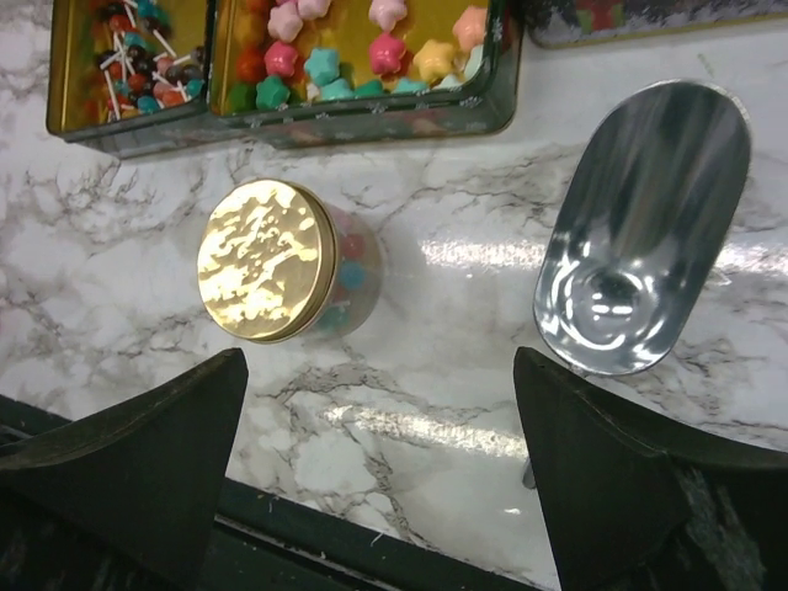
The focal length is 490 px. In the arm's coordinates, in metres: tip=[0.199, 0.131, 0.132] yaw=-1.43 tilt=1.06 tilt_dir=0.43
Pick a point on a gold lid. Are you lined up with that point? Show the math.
Gold lid: pixel (266, 259)
Where the gripper would land if lowered vertically: (488, 358)
Error right in the picture ≈ -0.091 m
Error up in the picture ≈ 0.050 m
Picture right, in the arm's axes = (cos(yaw), sin(yaw)) = (cos(-1.43), sin(-1.43)) = (0.140, -0.990)
Picture up, in the arm's axes = (-sin(yaw), cos(yaw)) = (0.990, 0.140)
Move = error right * picture right + error up * picture up = -0.091 * (0.140, -0.990) + 0.050 * (0.990, 0.140) = (0.037, 0.097) m
Target = tip + move = (0.199, 0.131) + (0.037, 0.097) = (0.236, 0.228) m
Length of the move = sqrt(0.037^2 + 0.097^2) = 0.104 m
Lined up (within 0.02 m)? 0.104 >= 0.02, so no
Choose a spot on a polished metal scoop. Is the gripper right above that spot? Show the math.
Polished metal scoop: pixel (660, 175)
Where the gripper would land if lowered vertically: (488, 358)
Error right in the picture ≈ 0.084 m
Error up in the picture ≈ 0.064 m
Picture right, in the arm's axes = (cos(yaw), sin(yaw)) = (cos(-1.43), sin(-1.43)) = (0.140, -0.990)
Picture up, in the arm's axes = (-sin(yaw), cos(yaw)) = (0.990, 0.140)
Move = error right * picture right + error up * picture up = 0.084 * (0.140, -0.990) + 0.064 * (0.990, 0.140) = (0.075, -0.074) m
Target = tip + move = (0.199, 0.131) + (0.075, -0.074) = (0.274, 0.057) m
Length of the move = sqrt(0.075^2 + (-0.074)^2) = 0.105 m
Lined up (within 0.02 m)? 0.105 >= 0.02, so no
